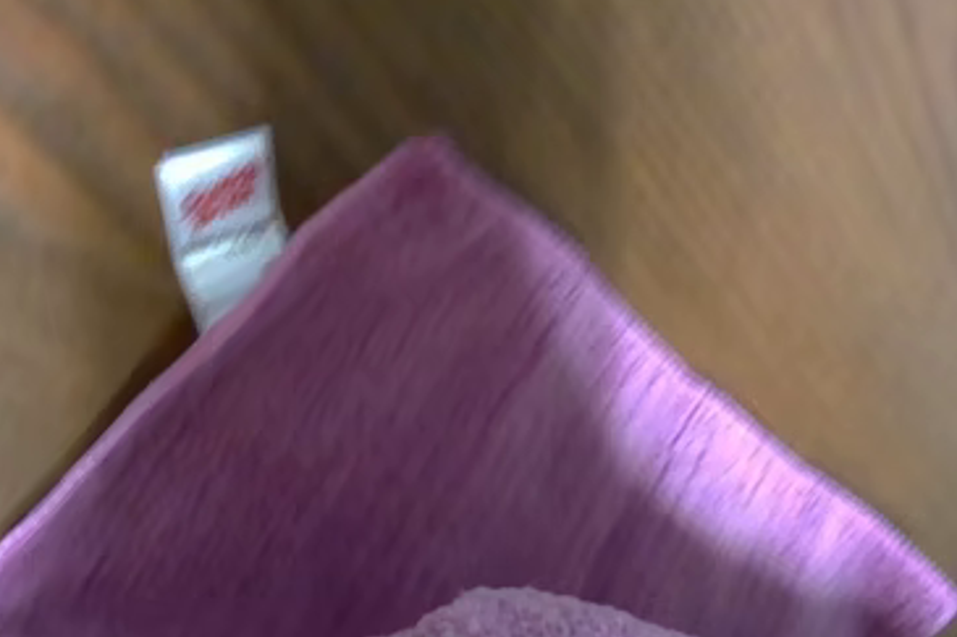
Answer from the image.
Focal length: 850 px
Can you tell whether the small white tag @ [216, 179] is broader than 1 cm? Yes or no?
yes
Where along the depth axis is the purple cloth @ [431, 433], counting from the camera (centimeters)?
19.6 cm
How far off is the small white tag @ [216, 179] from the purple cloth @ [431, 433] (centimeters)?
7.2 cm
